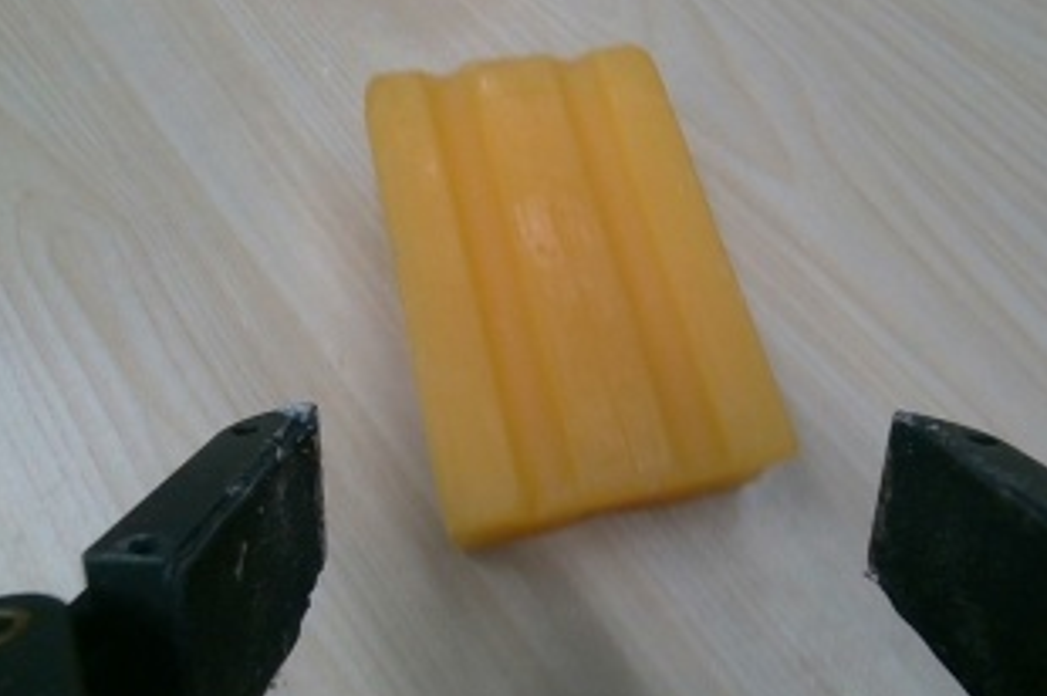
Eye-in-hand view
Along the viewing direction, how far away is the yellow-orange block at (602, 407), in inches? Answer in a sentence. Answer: The z-distance from the camera to the yellow-orange block at (602, 407) is 5.7 inches.
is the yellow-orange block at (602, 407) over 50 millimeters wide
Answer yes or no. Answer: Yes.
